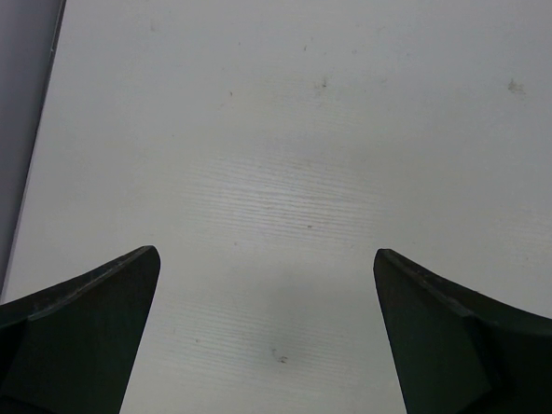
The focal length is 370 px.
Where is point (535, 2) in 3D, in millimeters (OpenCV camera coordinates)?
(266, -210, 371)

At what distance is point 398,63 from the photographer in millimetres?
370

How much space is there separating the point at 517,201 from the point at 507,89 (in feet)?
0.375

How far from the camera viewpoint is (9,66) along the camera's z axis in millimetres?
388

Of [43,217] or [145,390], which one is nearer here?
[145,390]

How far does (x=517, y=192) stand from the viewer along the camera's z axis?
351 mm

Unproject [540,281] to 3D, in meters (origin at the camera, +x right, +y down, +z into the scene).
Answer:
(0.253, 0.071, 0.341)

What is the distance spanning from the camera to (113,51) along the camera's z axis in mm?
385

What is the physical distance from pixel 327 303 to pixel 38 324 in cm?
29.7

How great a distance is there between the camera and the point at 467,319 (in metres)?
0.076

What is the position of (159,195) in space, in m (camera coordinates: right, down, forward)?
(-0.116, -0.012, 0.366)

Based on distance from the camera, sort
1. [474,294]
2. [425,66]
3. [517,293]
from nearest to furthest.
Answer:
[474,294], [517,293], [425,66]

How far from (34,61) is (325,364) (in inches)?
17.67

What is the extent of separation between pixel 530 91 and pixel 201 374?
1.402 feet

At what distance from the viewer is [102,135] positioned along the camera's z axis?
1.231ft

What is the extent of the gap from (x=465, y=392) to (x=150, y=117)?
0.367 meters

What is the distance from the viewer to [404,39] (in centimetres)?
37.2

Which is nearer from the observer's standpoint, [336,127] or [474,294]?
[474,294]

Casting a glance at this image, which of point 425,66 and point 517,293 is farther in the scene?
point 425,66

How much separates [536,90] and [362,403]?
0.352 metres

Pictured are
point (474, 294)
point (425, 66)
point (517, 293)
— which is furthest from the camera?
point (425, 66)

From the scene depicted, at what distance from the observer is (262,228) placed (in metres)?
0.358

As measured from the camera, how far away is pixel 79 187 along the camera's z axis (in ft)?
1.214
